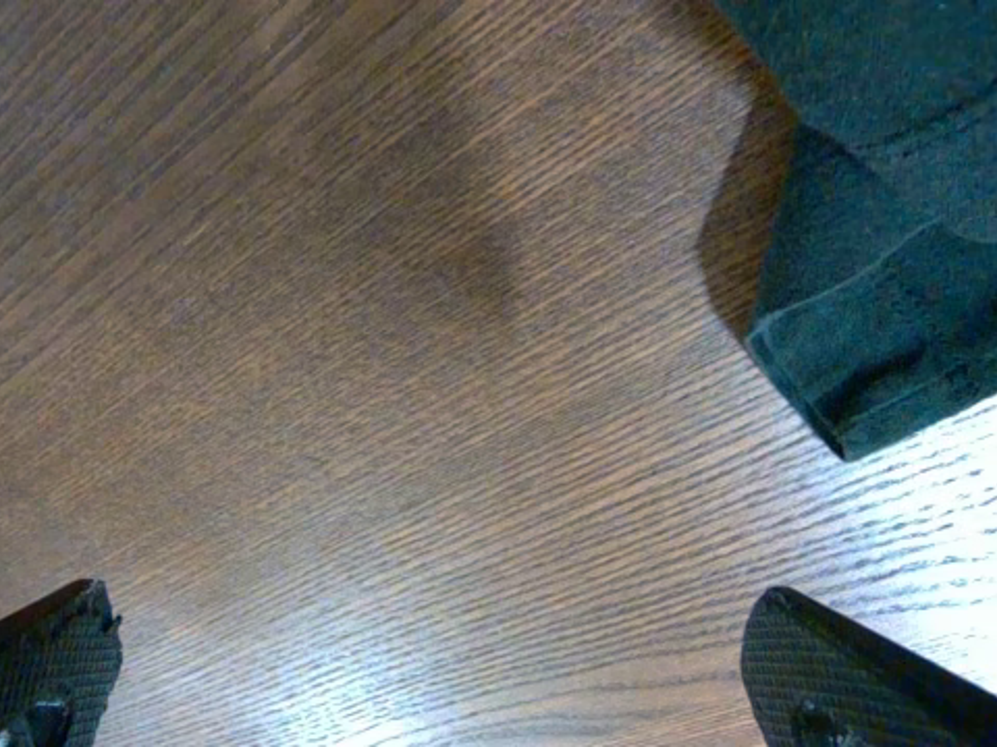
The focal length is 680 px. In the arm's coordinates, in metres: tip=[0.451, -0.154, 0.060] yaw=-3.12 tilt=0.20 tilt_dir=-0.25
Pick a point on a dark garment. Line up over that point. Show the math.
Dark garment: pixel (927, 308)
Spot straight below the gripper: (485, 420)
Gap right in the image: about 0.082 m
Gap up in the image: about 0.033 m
Image right, in the arm's axes = (cos(yaw), sin(yaw)) = (cos(-3.12), sin(-3.12)) = (-1.000, -0.022)
Image up, in the arm's axes = (-sin(yaw), cos(yaw)) = (0.022, -1.000)
Move = gap right * image right + gap up * image up = 0.082 * (-1.000, -0.022) + 0.033 * (0.022, -1.000) = (-0.081, -0.035) m
Goal = tip + move = (0.451, -0.154) + (-0.081, -0.035) = (0.370, -0.189) m
Length of the move = sqrt((-0.081)^2 + (-0.035)^2) = 0.088 m
Already lined up (within 0.02 m)? 0.088 >= 0.02, so no
